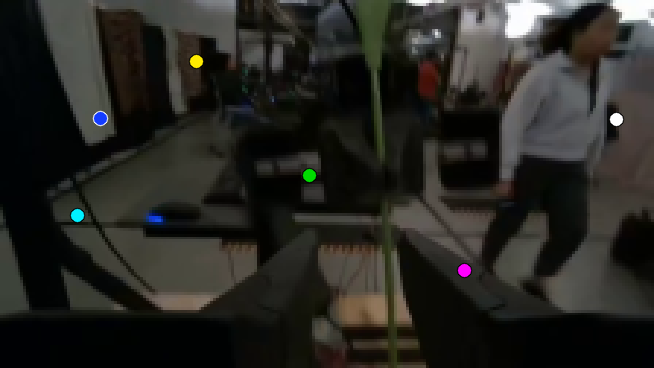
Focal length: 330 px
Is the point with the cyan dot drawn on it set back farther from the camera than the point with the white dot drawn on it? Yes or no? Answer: no
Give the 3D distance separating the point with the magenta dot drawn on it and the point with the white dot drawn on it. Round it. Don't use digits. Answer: five hundred forty-three centimetres
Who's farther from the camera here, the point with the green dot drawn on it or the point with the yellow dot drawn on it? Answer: the point with the yellow dot drawn on it
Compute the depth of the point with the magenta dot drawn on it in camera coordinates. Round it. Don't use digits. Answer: seven centimetres
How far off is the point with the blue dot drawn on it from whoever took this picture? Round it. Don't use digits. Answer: three hundred thirty-eight centimetres
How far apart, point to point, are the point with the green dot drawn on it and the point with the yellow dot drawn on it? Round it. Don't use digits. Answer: five hundred thirty-six centimetres
